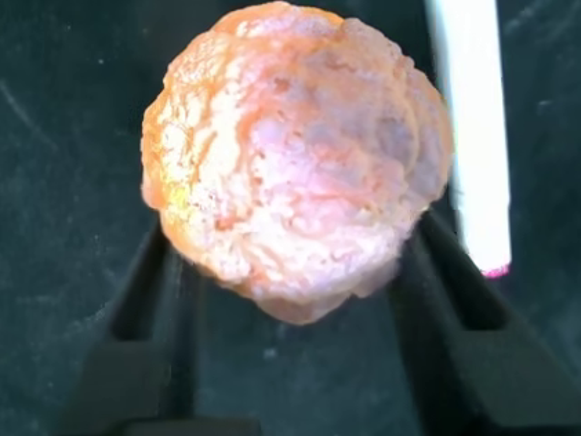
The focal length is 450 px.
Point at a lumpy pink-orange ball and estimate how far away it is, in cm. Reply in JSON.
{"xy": [297, 144], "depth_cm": 7.2}
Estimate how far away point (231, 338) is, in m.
0.160
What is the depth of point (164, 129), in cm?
8.3
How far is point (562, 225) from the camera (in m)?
0.177
